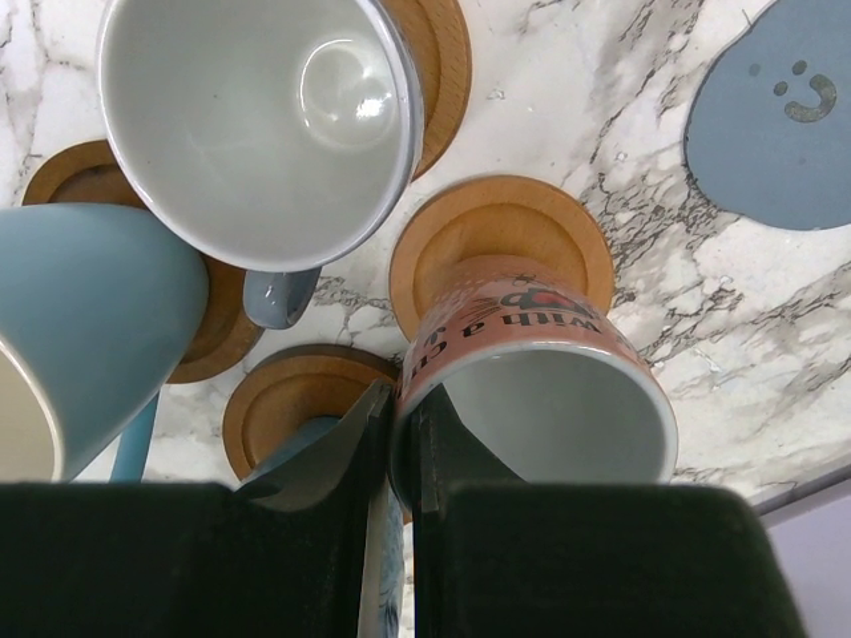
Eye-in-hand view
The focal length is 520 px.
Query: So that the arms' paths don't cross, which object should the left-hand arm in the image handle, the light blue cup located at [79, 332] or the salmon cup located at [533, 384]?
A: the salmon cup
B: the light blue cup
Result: B
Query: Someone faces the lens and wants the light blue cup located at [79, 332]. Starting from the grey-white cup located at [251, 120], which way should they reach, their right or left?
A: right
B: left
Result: A
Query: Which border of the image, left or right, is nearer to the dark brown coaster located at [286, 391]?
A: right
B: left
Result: B
